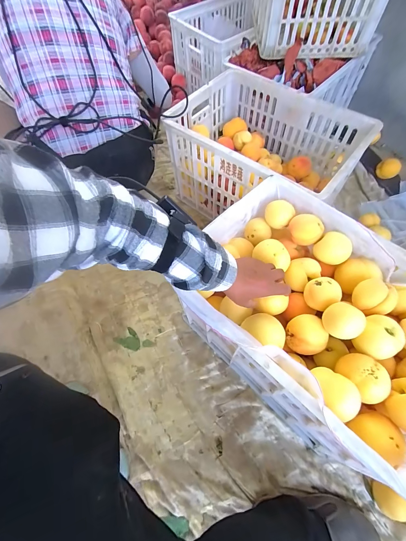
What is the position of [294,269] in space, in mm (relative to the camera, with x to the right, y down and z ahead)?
(188, -2, 503)

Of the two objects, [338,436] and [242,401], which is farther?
[242,401]

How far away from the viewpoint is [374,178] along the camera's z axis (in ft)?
3.084

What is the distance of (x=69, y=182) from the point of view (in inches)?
8.58

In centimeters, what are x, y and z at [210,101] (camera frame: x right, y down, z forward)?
(2.5, -55.2, 79.7)

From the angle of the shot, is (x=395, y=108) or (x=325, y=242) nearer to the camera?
(x=325, y=242)

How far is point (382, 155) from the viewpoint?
1.063m

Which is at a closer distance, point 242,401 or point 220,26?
point 242,401

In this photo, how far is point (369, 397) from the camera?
0.383 m

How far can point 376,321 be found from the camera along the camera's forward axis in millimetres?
420

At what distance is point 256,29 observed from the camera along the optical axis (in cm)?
88.7

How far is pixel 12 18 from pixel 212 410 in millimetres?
948

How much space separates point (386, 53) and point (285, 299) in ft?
3.507

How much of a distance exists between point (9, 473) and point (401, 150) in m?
1.454

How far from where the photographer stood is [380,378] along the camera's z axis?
1.242ft

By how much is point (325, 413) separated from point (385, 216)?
2.522 feet

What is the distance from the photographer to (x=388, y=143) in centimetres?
102.9

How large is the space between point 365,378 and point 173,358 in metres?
0.446

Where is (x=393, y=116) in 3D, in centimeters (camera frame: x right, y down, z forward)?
(75.7, -61.2, 97.0)

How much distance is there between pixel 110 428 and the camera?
302 mm

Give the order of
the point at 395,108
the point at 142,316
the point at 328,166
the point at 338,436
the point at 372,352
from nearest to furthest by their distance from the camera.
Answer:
the point at 338,436, the point at 372,352, the point at 142,316, the point at 328,166, the point at 395,108

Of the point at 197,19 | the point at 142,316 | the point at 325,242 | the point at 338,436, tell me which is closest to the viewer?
the point at 338,436

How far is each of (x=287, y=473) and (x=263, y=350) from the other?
376 millimetres
